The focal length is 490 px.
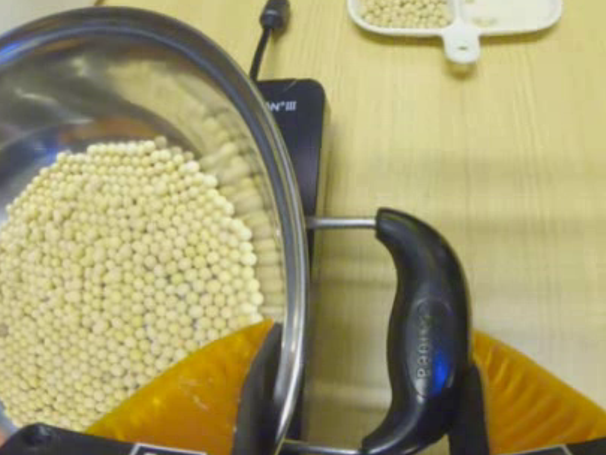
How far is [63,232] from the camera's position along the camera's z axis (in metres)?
0.233

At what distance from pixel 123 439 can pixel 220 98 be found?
133 millimetres

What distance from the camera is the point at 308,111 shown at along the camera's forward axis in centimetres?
24.3

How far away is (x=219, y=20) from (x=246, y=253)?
0.254m

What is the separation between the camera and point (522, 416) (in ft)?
0.299

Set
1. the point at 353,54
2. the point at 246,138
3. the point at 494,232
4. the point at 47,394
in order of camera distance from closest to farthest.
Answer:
the point at 246,138 → the point at 47,394 → the point at 494,232 → the point at 353,54

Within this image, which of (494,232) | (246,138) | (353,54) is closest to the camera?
(246,138)

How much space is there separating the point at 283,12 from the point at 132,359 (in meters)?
0.280

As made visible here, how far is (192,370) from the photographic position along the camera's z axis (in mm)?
123

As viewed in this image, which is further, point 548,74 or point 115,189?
point 548,74

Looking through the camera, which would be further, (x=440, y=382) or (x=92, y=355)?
(x=92, y=355)

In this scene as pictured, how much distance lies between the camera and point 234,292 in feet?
0.647

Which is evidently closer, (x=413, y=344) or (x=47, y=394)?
(x=413, y=344)

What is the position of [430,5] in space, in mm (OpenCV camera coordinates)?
(89, -177, 298)

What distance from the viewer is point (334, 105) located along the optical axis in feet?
0.985

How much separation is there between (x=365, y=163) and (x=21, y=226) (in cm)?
20.7

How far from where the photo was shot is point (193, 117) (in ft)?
0.669

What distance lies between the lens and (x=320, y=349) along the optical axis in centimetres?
24.6

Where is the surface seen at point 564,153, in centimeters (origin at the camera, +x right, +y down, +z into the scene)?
(15.5, -4.5, 25.1)

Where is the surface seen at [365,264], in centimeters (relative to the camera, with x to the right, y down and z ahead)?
(3.3, 2.3, 25.7)

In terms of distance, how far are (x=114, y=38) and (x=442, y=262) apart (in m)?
0.174

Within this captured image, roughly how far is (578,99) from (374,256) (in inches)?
6.83

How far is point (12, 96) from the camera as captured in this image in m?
0.219
